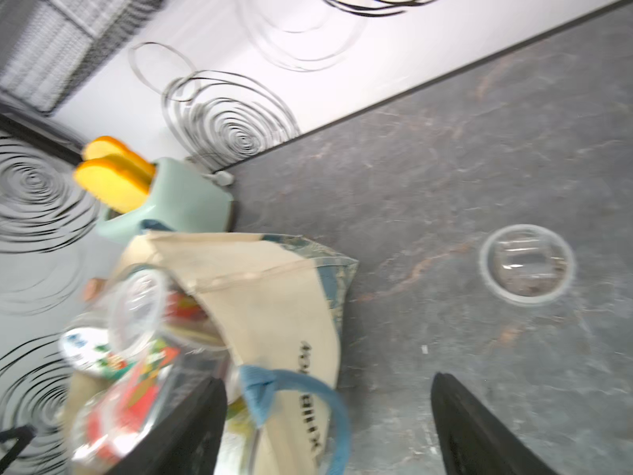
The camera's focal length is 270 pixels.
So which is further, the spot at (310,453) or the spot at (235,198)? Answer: The spot at (235,198)
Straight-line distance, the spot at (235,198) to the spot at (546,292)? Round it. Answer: 0.57 metres
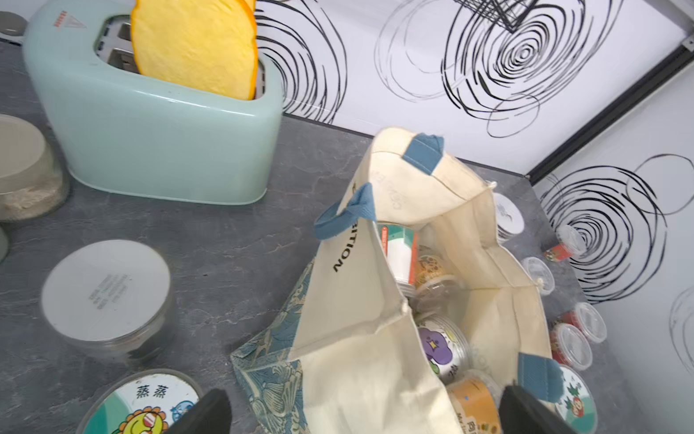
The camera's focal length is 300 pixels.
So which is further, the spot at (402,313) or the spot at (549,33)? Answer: The spot at (549,33)
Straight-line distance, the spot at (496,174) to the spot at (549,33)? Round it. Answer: 0.31 metres
